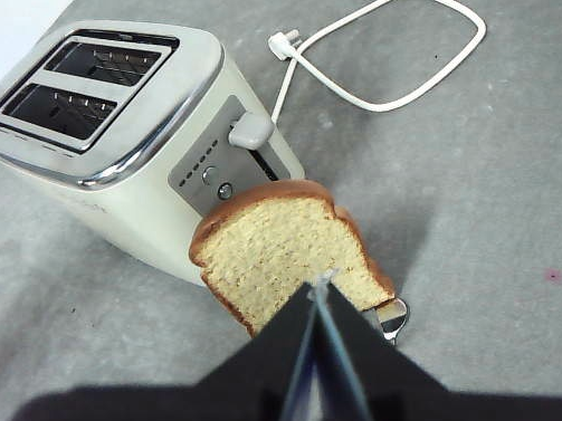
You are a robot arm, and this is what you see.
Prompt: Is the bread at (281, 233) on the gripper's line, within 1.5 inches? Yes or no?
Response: No

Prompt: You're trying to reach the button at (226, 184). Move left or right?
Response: Left

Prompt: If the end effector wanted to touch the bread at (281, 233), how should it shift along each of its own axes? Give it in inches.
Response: 1.0 inches to the left, 2.3 inches down and 6.1 inches forward

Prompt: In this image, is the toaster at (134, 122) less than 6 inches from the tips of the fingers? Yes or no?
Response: No

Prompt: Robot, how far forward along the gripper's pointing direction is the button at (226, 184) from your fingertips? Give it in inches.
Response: 9.6 inches

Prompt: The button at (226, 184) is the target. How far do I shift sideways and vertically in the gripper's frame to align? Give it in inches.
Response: 3.0 inches to the left and 2.3 inches down

